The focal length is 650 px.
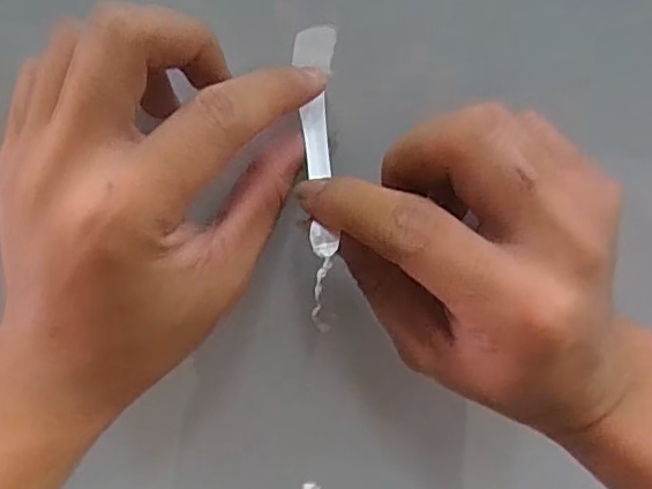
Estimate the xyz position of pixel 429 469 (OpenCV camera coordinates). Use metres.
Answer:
(0.053, 0.115, 0.333)

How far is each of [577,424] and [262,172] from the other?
14.6cm

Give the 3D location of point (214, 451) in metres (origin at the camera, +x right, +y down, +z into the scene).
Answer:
(-0.055, 0.101, 0.315)

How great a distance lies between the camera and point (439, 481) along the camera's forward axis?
0.334 metres

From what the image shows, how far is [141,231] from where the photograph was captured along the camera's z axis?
0.185 m

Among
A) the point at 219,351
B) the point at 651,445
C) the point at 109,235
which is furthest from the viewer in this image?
the point at 219,351

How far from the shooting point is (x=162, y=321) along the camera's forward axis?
0.206 meters

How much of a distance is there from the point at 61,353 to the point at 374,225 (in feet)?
0.364

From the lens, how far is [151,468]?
1.022ft

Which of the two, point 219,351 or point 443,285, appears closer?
point 443,285

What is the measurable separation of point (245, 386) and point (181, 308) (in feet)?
0.349

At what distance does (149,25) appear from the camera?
0.183 m

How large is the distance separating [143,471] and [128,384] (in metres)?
0.107

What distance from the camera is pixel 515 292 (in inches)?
7.39

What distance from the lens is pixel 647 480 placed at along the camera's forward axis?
0.752ft

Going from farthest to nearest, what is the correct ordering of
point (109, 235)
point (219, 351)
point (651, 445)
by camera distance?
point (219, 351) > point (651, 445) > point (109, 235)

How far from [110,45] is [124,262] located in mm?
61

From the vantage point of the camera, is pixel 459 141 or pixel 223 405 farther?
pixel 223 405

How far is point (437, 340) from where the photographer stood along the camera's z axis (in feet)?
0.731

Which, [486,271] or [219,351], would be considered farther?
[219,351]

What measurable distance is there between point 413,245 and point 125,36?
0.101 m

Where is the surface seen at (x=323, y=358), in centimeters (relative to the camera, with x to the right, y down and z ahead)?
(-0.1, 5.3, 30.1)

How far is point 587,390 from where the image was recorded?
228mm
